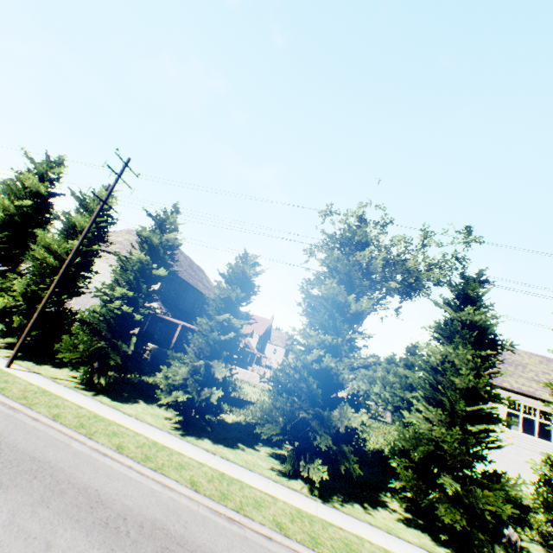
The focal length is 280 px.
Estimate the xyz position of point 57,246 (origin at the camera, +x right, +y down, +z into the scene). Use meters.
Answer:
(-12.38, -1.69, 15.63)

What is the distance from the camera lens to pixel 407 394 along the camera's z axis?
44531 mm

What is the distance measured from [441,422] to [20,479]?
44.7ft

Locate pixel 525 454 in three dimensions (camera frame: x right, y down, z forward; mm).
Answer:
(16327, 11630, 18109)

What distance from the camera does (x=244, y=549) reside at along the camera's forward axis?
20.5ft

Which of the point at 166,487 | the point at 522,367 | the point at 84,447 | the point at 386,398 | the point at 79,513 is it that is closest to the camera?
the point at 79,513

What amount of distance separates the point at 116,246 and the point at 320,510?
84.9 feet

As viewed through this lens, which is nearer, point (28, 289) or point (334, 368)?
point (334, 368)

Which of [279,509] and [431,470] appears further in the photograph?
[431,470]

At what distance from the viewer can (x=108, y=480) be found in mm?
7047

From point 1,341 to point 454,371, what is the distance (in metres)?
23.6

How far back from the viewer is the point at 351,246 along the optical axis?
45.5 ft

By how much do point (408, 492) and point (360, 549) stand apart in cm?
779

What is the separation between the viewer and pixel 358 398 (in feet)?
39.0

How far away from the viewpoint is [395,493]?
516 inches

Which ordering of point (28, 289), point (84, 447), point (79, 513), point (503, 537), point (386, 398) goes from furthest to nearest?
point (386, 398) > point (28, 289) > point (503, 537) > point (84, 447) > point (79, 513)

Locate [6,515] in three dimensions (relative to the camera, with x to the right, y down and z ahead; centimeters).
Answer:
(-491, 435, 503)

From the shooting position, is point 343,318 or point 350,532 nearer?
point 350,532

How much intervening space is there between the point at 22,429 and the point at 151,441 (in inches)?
149

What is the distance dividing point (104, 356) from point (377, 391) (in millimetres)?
55296

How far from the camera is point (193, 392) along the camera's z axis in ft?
37.8

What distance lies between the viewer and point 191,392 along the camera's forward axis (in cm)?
1219

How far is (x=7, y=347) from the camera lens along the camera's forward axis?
15.3 metres
